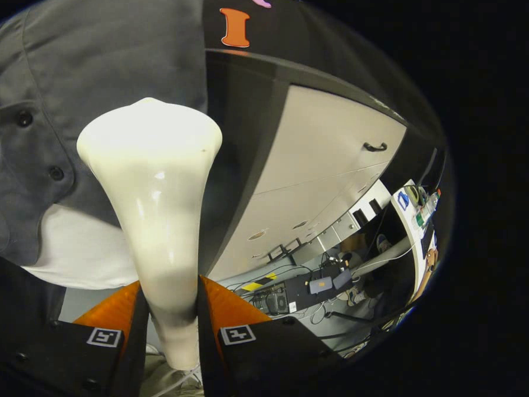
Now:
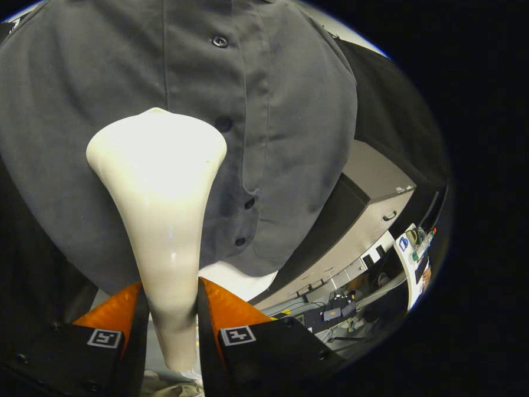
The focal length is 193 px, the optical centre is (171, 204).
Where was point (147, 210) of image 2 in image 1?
moved
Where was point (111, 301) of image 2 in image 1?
on the gripper
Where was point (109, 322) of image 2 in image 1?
on the gripper
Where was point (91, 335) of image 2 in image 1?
on the gripper
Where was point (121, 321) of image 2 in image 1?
on the gripper
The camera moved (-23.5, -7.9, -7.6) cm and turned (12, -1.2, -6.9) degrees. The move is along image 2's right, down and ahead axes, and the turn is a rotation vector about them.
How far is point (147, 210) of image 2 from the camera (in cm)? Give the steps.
Same point in image 1: it moved, so can't triangulate
Depth by eye ≈ 11.0 cm
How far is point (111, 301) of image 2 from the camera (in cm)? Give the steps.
Same point in image 1: it moves with the camera, so can't triangulate
Depth by eye ≈ 10.5 cm
